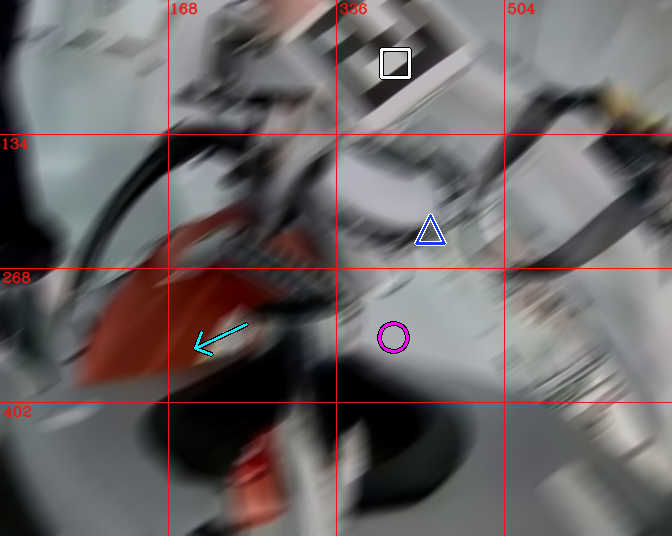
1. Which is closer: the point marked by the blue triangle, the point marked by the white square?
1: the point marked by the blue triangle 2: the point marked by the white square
2
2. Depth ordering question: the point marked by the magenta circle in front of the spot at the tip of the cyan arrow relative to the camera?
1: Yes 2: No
2
